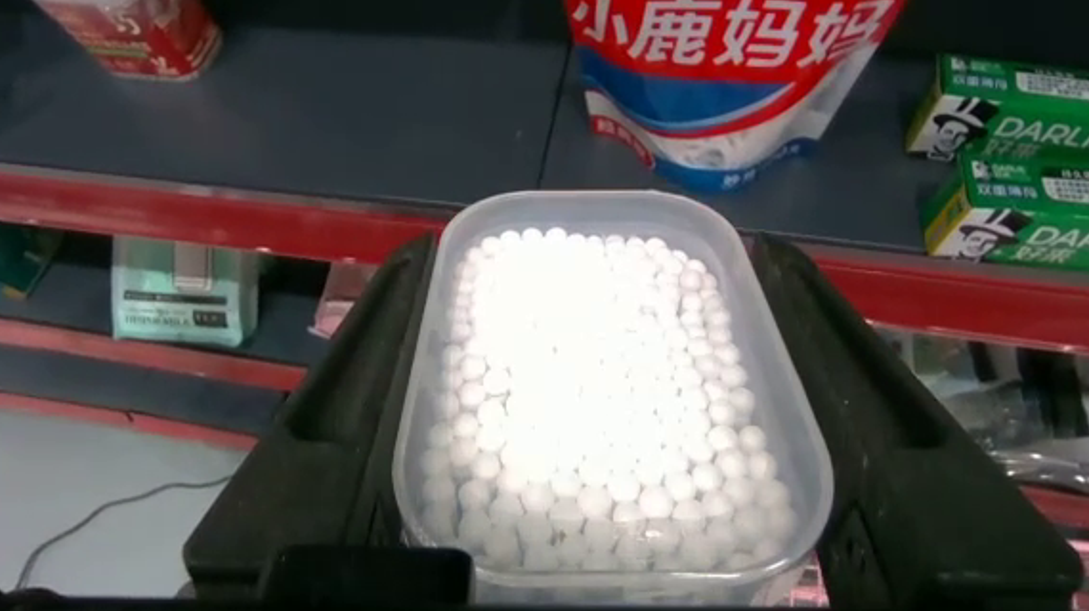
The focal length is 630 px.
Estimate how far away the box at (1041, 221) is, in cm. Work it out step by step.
Actual size ≈ 4.7 cm
Endpoints: (1037, 265), (1047, 160)
Size in the image = sqrt((1047 - 1037)^2 + (265 - 160)^2) = 105 px
Distance = focal length * actual size / size in the image = 630 * 4.7 / 105 = 28.2 cm
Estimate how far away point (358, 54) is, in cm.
40.5
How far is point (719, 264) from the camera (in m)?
0.12
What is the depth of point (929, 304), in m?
0.31
